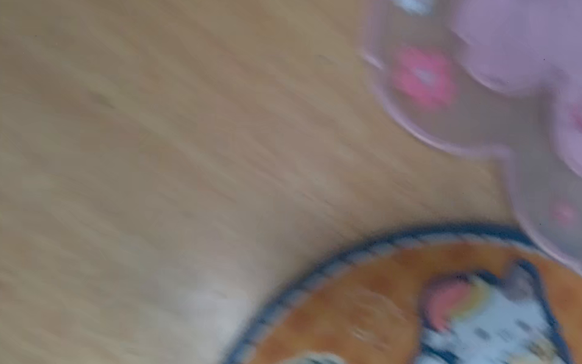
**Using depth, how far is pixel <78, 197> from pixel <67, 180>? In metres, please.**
0.006

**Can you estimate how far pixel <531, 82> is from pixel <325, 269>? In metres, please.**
0.088

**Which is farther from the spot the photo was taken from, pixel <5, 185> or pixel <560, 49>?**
pixel <5, 185>

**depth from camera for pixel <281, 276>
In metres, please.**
0.137

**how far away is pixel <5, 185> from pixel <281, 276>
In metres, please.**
0.089

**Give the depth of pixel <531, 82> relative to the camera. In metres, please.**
0.125

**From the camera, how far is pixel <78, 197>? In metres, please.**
0.147

